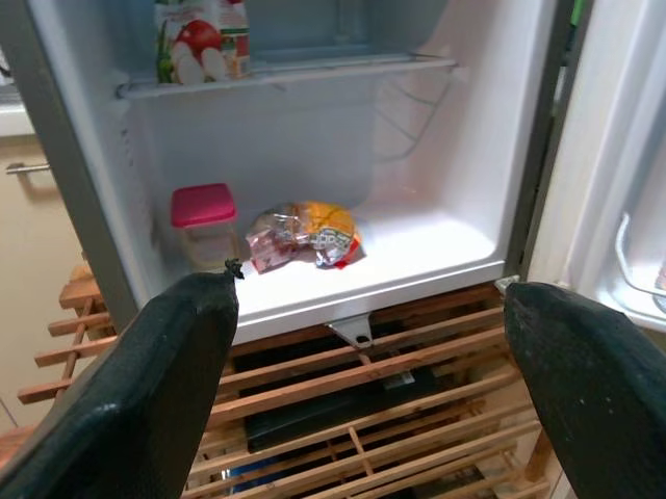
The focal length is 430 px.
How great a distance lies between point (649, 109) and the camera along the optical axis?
0.27m

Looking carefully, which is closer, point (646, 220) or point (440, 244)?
point (646, 220)

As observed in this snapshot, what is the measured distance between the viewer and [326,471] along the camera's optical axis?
491mm

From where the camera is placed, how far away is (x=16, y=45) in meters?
0.25

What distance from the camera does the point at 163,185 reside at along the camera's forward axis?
1.557 feet

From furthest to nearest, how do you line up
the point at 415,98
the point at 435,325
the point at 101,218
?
the point at 415,98 → the point at 435,325 → the point at 101,218

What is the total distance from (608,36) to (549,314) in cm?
31.2

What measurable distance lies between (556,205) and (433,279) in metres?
0.14

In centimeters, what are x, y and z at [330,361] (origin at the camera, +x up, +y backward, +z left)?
(-10.5, -40.0, 0.7)

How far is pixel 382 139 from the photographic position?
0.57 m

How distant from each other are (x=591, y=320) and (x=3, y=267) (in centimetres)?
86.4

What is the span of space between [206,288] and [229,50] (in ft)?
1.19

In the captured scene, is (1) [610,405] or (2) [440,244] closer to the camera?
(1) [610,405]

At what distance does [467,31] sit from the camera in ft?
1.42

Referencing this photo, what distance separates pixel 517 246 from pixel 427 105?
0.683 ft

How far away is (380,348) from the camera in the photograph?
41.5 centimetres

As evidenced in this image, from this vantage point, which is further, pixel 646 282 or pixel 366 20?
pixel 366 20

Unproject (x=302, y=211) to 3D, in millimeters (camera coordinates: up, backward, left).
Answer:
(43, -469, 39)

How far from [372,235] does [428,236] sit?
0.219 ft

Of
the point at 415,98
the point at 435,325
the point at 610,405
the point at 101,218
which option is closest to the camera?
the point at 610,405

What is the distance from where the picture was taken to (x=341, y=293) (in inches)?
16.62

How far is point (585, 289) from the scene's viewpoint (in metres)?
0.34

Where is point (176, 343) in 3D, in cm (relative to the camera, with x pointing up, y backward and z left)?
(-1.5, -6.6, 2.5)
